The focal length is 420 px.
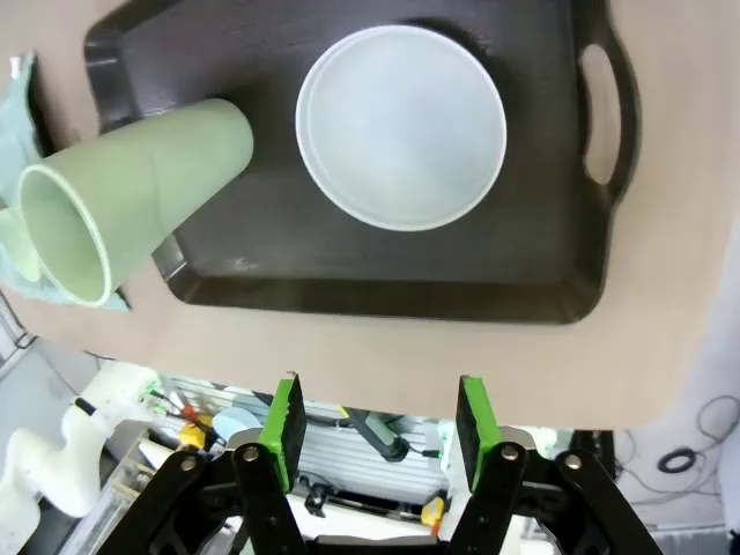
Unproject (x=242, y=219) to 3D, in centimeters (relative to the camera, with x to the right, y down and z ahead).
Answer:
(-11.0, -5.7, 34.4)

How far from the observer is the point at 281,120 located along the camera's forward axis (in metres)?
0.281

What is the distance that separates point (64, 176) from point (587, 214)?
29.8 centimetres

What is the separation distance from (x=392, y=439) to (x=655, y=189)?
1.860 ft

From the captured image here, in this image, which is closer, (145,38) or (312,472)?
(145,38)

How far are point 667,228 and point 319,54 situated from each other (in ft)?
0.869

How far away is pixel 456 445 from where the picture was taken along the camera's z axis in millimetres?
576

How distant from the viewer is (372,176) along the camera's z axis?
26.0 cm

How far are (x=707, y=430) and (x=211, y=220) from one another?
2.134 metres

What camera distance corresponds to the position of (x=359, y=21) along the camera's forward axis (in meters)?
0.226

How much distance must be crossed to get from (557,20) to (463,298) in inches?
8.11

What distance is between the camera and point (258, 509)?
0.276 feet

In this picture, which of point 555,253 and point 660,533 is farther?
point 660,533

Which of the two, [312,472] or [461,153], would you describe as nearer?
[461,153]

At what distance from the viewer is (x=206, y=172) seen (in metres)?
0.244

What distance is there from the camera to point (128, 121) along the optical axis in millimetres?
316

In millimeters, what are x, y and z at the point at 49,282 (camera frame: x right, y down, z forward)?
(-494, -6, 510)

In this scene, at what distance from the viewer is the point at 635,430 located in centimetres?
155.2

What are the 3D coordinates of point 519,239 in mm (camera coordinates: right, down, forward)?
(104, -33, 281)

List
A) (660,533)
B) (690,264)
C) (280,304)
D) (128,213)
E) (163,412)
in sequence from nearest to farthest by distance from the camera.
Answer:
1. (128,213)
2. (690,264)
3. (280,304)
4. (163,412)
5. (660,533)

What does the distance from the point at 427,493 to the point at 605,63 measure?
84.9 cm

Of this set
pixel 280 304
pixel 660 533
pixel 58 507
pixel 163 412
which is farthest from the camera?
pixel 660 533

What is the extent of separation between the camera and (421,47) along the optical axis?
0.198 meters
